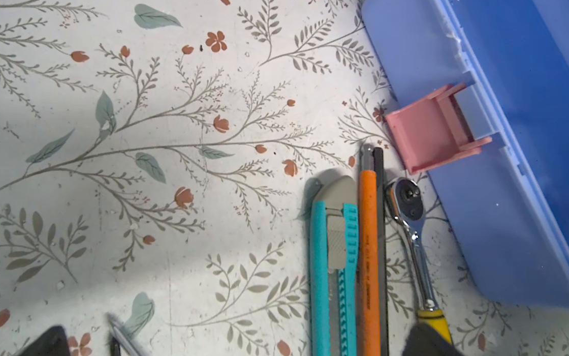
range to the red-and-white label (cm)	red-and-white label not visible
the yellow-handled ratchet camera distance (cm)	26.0
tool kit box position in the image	<567, 108>
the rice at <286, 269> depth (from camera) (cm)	not visible
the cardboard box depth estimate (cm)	no cardboard box in this image
